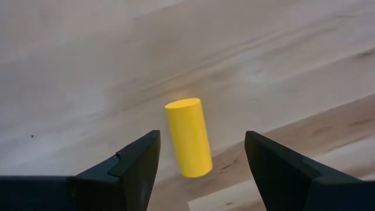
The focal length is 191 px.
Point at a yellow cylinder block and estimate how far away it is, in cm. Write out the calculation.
Position in the image: (188, 138)
Edge pixels: (172, 141), (207, 134)
Apparent span = sqrt((207 - 172)**2 + (141 - 134)**2) = 36 px
True span ~ 2.9 cm
Depth = focal length * true span / apparent span = 191 * 2.9 / 36 = 15.4 cm
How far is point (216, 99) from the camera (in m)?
0.171
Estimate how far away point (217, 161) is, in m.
0.184
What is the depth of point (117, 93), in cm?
16.3
